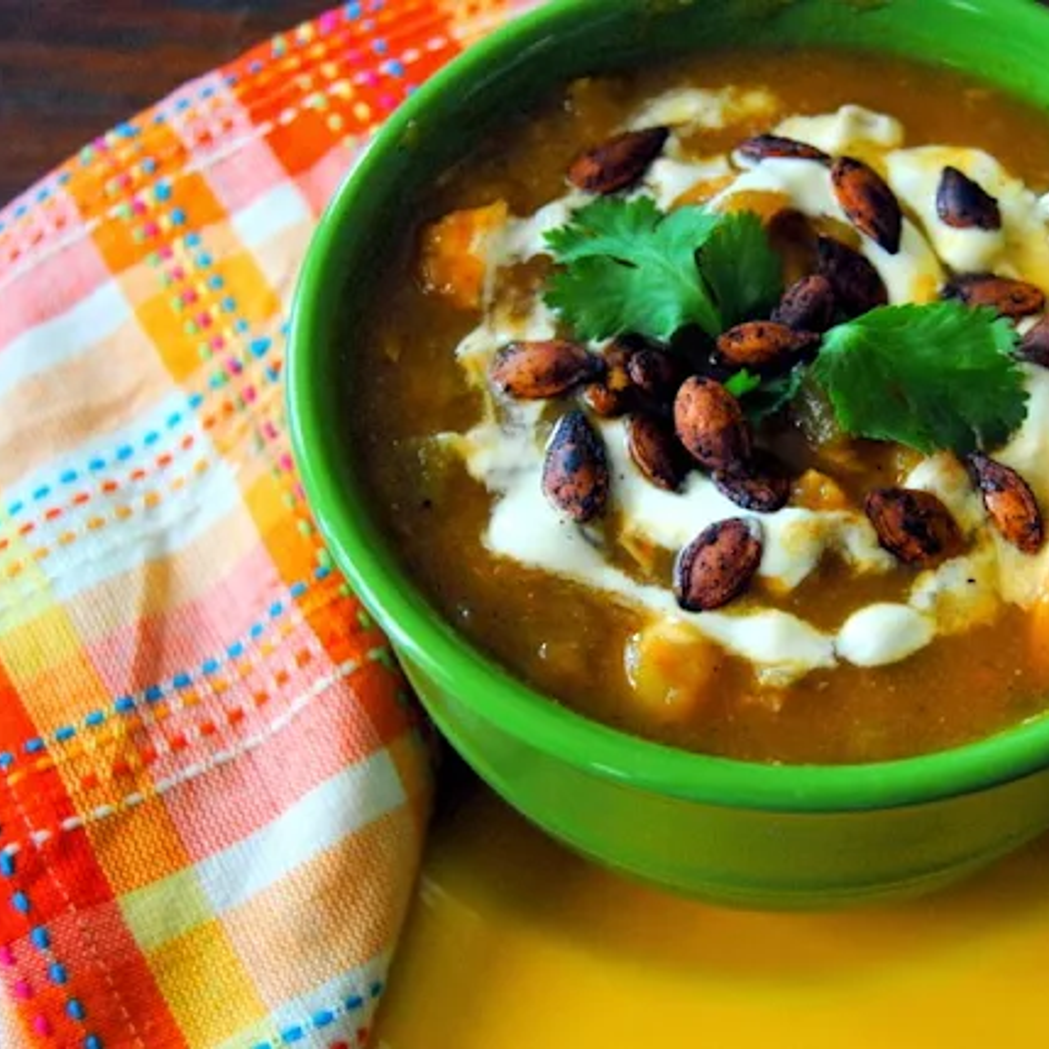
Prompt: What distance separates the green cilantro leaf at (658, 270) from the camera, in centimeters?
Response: around 34.2 cm

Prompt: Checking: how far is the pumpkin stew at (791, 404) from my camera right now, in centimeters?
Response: around 34.1 cm

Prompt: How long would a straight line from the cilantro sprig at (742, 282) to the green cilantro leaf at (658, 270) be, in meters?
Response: around 0.011 m

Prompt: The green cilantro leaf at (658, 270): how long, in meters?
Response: around 0.028 m

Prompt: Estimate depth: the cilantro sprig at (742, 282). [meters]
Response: around 0.345 m

